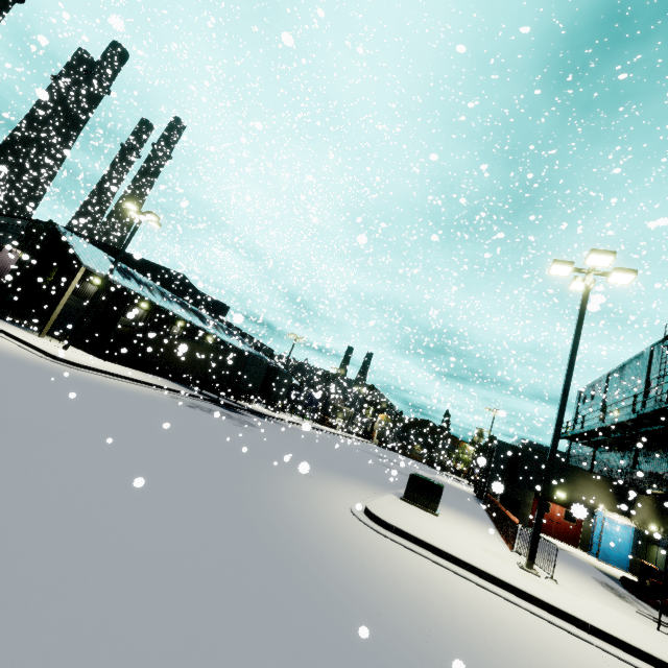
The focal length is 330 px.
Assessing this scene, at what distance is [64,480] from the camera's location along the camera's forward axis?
493 centimetres

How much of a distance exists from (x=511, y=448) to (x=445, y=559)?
2006cm

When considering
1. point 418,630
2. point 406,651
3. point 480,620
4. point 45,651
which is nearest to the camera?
point 45,651

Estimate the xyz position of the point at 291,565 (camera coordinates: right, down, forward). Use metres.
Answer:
(-0.64, 3.51, 5.07)

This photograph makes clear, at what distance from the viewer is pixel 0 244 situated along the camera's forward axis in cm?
2656

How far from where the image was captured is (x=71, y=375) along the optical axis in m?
14.0

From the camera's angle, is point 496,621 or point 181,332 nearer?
point 496,621

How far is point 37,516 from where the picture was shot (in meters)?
3.88

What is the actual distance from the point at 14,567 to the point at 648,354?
33436 mm

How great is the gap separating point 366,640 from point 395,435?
254 ft

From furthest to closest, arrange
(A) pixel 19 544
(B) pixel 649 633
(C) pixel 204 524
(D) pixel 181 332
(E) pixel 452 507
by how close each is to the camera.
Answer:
(D) pixel 181 332, (E) pixel 452 507, (B) pixel 649 633, (C) pixel 204 524, (A) pixel 19 544

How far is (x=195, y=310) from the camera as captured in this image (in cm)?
3781

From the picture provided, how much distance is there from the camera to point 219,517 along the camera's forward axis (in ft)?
19.0

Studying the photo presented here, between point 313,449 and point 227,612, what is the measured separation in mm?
18301

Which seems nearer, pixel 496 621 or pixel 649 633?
pixel 496 621

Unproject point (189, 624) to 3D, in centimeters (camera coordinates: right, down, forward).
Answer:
(-137, 275, 316)

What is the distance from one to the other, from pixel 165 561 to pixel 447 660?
12.1 ft

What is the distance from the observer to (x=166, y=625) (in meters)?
3.04

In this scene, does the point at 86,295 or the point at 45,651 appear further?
the point at 86,295

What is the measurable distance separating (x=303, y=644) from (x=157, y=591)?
161 cm

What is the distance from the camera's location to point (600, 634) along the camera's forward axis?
688 cm

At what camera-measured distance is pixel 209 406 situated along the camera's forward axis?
73.7 ft

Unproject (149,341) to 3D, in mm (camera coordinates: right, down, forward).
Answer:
(-16219, 689, 29406)
